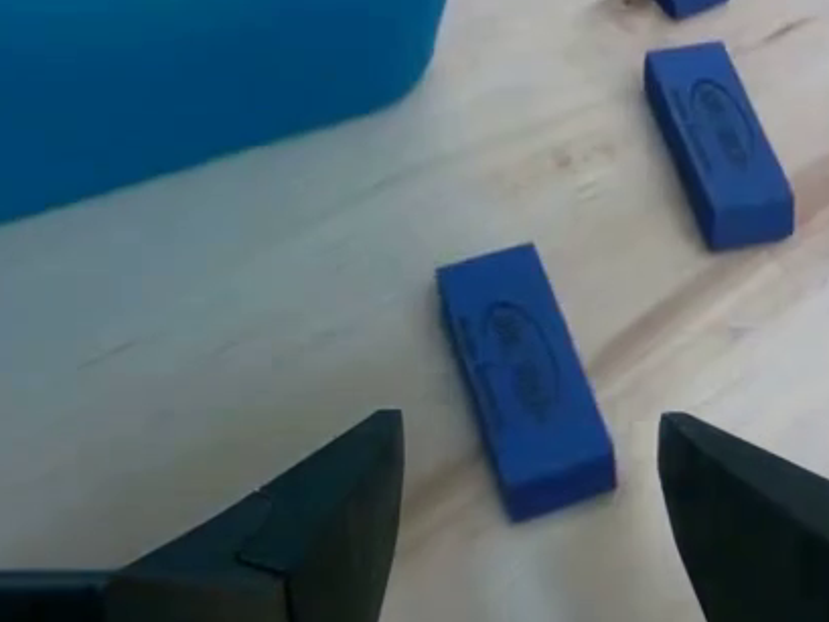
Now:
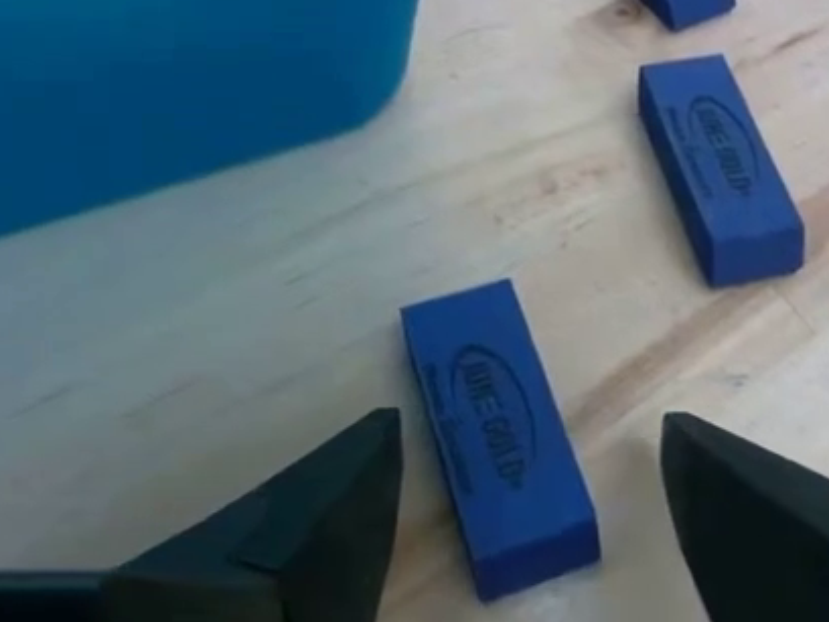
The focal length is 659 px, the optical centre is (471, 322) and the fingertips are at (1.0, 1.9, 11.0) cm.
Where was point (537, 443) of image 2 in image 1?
[560, 385]
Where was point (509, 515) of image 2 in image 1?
[536, 446]
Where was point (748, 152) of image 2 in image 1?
[745, 130]
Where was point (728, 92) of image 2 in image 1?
[727, 75]
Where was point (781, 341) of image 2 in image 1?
[775, 299]
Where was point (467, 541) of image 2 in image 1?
[499, 470]
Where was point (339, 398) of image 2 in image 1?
[377, 354]
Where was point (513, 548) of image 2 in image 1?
[539, 476]
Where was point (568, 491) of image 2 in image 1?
[588, 427]
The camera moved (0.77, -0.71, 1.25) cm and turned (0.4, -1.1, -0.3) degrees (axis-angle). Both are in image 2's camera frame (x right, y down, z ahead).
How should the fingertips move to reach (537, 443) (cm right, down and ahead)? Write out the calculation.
Same point in image 1: (560, 385)
Lens distortion: small
With the camera's turn undone = (560, 385) rotated by (-0.4, 1.1, 0.3) degrees = (573, 390)
Shift in y = 390 - 443 = -53 px
Pixels from centre = 390 - 322 = 68 px
Depth = (focal length * move down - pixels from centre * move ahead) / shift = (659 * (-0.71) - 68 * 1.25) / (-53) = (-467.89 - 85) / (-53) = -552.89 / (-53) = 10.4 cm
Right of the camera = (x - centre x) * depth / focal length = (537 - 471) * 10.4 / 659 = 1.0 cm
Down from the camera = (y - centre y) * depth / focal length = (443 - 322) * 10.4 / 659 = 1.9 cm
From the fingertips = (right, down, depth) - fingertips = (1.0, 1.9, 10.4) - (1.0, 1.9, 11.0) = (0.0, 0.0, -0.6) cm
If I closed now, would that point be between the fingertips? yes
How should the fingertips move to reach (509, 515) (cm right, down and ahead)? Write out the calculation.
Same point in image 1: (536, 446)
Lens distortion: small
With the camera's turn undone = (536, 446) rotated by (-0.4, 1.1, 0.3) degrees = (548, 451)
Shift in y = 451 - 515 = -64 px
Pixels from centre = 451 - 322 = 129 px
Depth = (focal length * move down - pixels from centre * move ahead) / shift = (659 * (-0.71) - 129 * 1.25) / (-64) = (-467.89 - 161.25) / (-64) = -629.14 / (-64) = 9.8 cm
Right of the camera = (x - centre x) * depth / focal length = (509 - 471) * 9.8 / 659 = 0.6 cm
Down from the camera = (y - centre y) * depth / focal length = (515 - 322) * 9.8 / 659 = 2.9 cm
From the fingertips = (right, down, depth) - fingertips = (0.6, 2.9, 9.8) - (1.0, 1.9, 11.0) = (-0.4, 1.0, -1.2) cm
If I closed now, would that point be between the fingertips? yes
